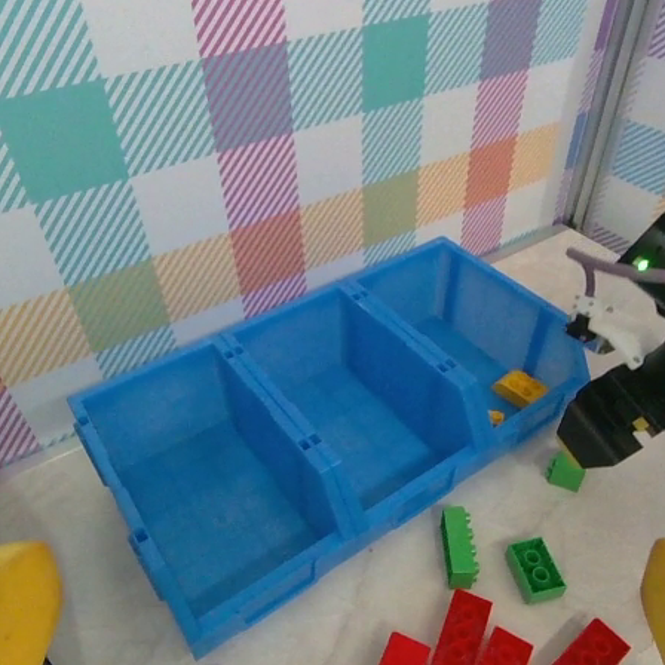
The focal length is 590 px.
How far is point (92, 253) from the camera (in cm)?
55.5
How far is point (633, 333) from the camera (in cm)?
48.4
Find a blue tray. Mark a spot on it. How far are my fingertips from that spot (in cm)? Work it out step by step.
Where the fingertips would meet: pixel (350, 572), depth ~ 9.3 cm
Blue tray: pixel (259, 453), depth ~ 59.9 cm
Ahead = object depth - fingertip depth = 59.9 - 9.3 = 50.6 cm
Right of the fingertips ~ -8.9 cm
Down from the fingertips ~ 6.9 cm
Straight-line distance = sqrt(ahead**2 + right**2 + down**2) = sqrt(50.6**2 + (-8.9)**2 + 6.9**2) = 51.8 cm
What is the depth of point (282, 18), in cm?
53.4
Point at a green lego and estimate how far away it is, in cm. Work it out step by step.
Location: (529, 561)
Edges: (522, 542), (547, 598)
Span in pixels = sqrt((547 - 522)**2 + (598 - 542)**2) = 61 px
True span ~ 4.9 cm
Distance from the camera = focal length * true span / span in pixels = 590 * 4.9 / 61 = 47.4 cm
